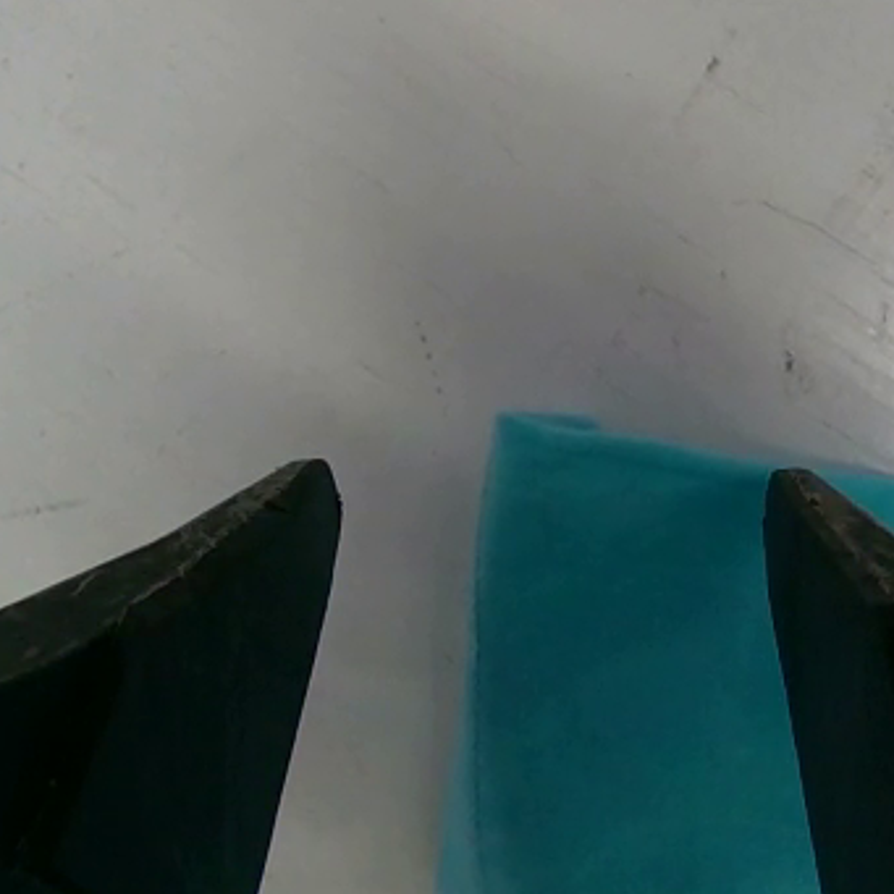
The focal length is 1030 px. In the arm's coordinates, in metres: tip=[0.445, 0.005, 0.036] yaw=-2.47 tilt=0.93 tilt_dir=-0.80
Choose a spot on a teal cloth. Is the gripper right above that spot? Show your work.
Teal cloth: pixel (627, 842)
Where the gripper would land: (564, 480)
Gap right in the image ≈ 0.010 m
Gap up in the image ≈ -0.059 m
Image right, in the arm's axes = (cos(yaw), sin(yaw)) = (cos(-2.47), sin(-2.47)) = (-0.783, -0.622)
Image up, in the arm's axes = (-sin(yaw), cos(yaw)) = (0.622, -0.783)
Move = gap right * image right + gap up * image up = 0.010 * (-0.783, -0.622) + (-0.059) * (0.622, -0.783) = (-0.045, 0.040) m
Target = tip + move = (0.445, 0.005) + (-0.045, 0.040) = (0.400, 0.045) m
Length of the move = sqrt((-0.045)^2 + 0.040^2) = 0.060 m
Lined up (within 0.02 m)? 0.060 >= 0.02, so no
